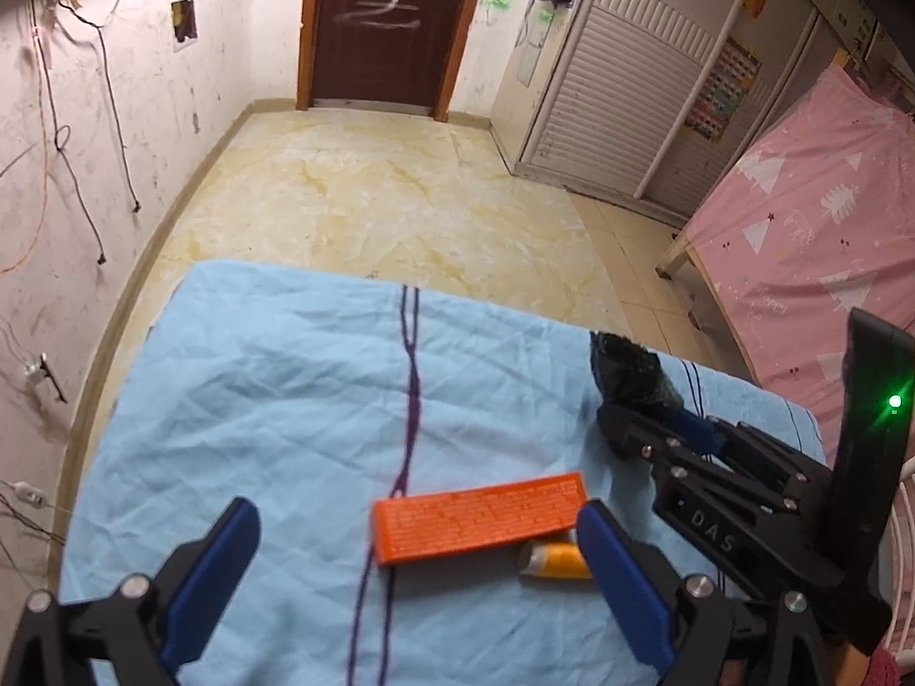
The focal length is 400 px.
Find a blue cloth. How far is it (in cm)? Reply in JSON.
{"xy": [282, 378], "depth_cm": 17.9}
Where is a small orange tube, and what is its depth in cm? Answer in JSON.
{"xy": [559, 561], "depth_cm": 14.9}
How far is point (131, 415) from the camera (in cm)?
15.4
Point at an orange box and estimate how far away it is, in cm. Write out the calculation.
Position in the image: (475, 519)
Opposite edges: (474, 487), (483, 549)
Size in pixels = √((483 - 474)² + (549 - 487)²) = 63 px
Real size ≈ 2.4 cm
Depth = focal length × real size / size in pixels = 400 × 2.4 / 63 = 15.2 cm
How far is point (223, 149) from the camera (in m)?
1.511
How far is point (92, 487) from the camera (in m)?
0.134
